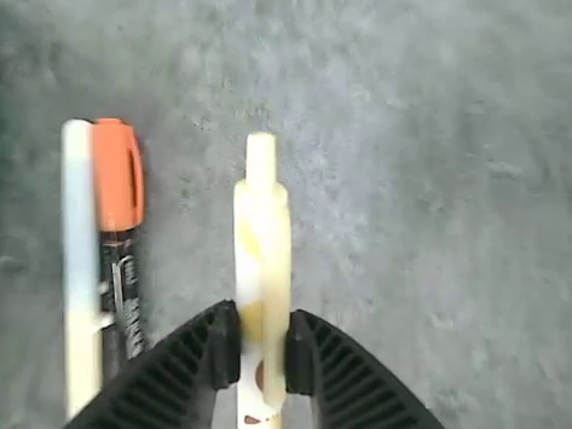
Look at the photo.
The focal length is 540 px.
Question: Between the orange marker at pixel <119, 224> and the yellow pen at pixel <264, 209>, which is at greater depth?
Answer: The orange marker lies farther out.

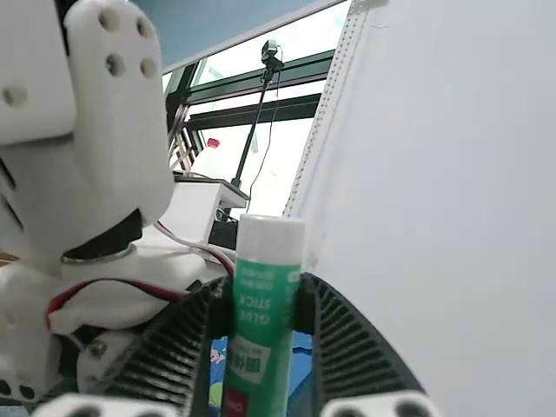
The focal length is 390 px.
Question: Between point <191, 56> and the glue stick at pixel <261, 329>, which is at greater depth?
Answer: Point <191, 56> lies farther out.

